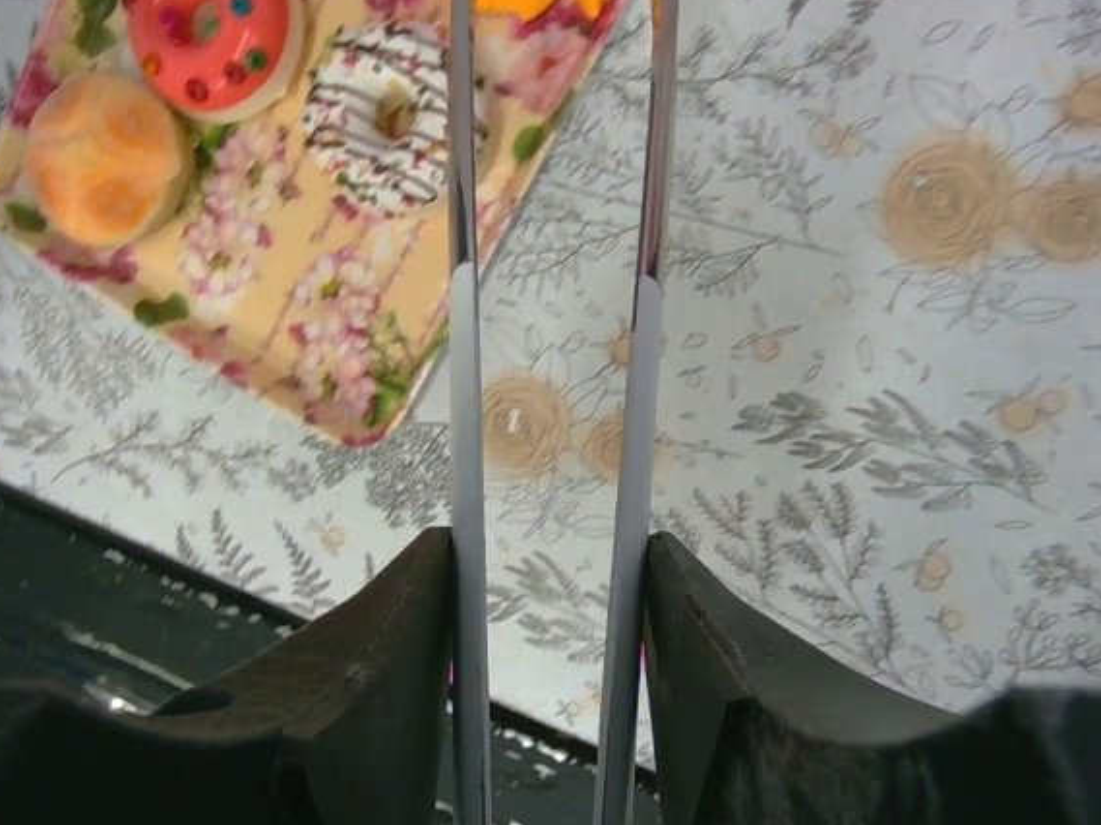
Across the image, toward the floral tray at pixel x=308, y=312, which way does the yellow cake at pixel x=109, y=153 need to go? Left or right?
right
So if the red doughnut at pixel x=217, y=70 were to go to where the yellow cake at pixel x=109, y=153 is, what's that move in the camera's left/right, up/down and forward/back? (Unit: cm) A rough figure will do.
left by 4 cm, down by 3 cm, forward by 1 cm
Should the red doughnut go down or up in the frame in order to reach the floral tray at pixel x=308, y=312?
down
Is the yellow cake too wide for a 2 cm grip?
yes
